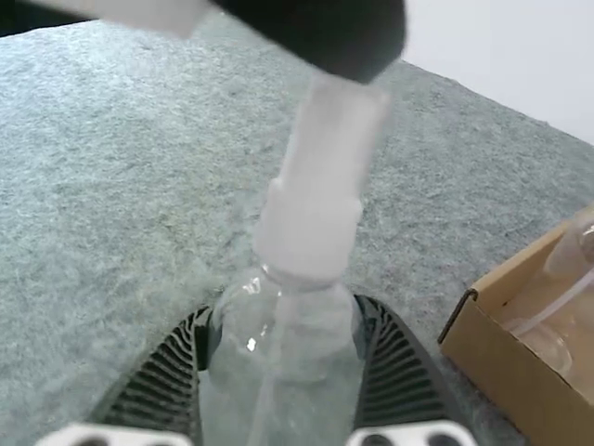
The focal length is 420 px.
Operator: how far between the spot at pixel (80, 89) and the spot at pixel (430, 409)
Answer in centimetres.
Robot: 42.6cm or so.
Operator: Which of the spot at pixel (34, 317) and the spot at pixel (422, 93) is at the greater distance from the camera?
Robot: It would be the spot at pixel (422, 93).
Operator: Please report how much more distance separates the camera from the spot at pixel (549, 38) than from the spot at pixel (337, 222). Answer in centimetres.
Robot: Close to 28.4cm.
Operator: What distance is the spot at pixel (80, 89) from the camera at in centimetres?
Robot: Its depth is about 39.7cm.
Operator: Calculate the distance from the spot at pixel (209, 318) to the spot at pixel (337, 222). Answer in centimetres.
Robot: Somewhere around 4.6cm.
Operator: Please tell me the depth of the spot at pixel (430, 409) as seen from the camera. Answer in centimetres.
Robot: Around 8.4cm.
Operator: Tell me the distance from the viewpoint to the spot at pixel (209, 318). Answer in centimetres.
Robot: That's 11.9cm.
